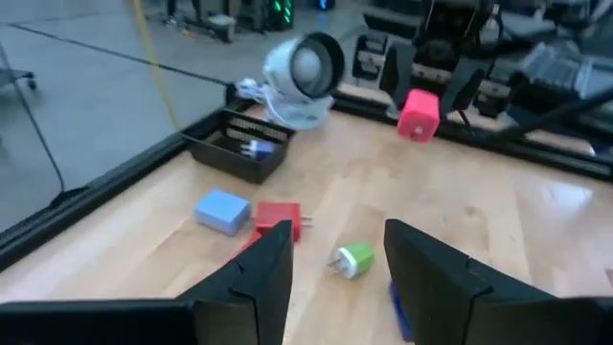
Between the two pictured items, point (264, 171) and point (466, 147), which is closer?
point (264, 171)

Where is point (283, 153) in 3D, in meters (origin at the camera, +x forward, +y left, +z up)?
(0.507, 0.042, 0.036)

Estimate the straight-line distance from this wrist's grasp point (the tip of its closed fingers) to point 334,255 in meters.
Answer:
0.280

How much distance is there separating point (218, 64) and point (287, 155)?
3304mm

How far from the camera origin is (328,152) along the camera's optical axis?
0.564m

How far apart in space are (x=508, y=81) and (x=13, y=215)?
2.006 meters

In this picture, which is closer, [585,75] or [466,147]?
[466,147]

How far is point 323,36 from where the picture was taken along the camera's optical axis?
522 mm

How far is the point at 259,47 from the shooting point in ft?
13.420

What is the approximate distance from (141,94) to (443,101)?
9.596 ft

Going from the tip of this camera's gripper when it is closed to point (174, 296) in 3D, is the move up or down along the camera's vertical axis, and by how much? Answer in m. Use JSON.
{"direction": "down", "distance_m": 0.104}

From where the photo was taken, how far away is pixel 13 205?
1.522 metres

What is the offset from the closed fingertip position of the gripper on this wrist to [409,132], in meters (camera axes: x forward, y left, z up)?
(0.198, -0.090, 0.062)

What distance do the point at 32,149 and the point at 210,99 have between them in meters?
1.295

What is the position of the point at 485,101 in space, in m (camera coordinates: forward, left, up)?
(0.351, -0.200, 0.085)

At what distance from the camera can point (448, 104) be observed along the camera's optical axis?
0.322 metres

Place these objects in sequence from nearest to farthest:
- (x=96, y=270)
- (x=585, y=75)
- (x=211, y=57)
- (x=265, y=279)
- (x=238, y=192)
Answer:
1. (x=265, y=279)
2. (x=96, y=270)
3. (x=238, y=192)
4. (x=585, y=75)
5. (x=211, y=57)

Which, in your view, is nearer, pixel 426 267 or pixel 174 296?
pixel 426 267

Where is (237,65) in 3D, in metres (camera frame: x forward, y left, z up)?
(3.488, 0.812, 1.244)

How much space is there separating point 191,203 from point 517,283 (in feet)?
1.377

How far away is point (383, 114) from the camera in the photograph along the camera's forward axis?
680 millimetres

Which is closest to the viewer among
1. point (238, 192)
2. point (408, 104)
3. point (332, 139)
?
point (408, 104)

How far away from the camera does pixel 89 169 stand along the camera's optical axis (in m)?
1.814

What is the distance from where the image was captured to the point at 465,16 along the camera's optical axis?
32.2 centimetres

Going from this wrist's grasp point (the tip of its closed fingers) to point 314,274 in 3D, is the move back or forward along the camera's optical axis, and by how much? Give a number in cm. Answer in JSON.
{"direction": "forward", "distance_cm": 24.3}

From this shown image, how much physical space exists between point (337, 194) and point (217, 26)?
4.476 m

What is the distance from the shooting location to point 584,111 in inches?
20.62
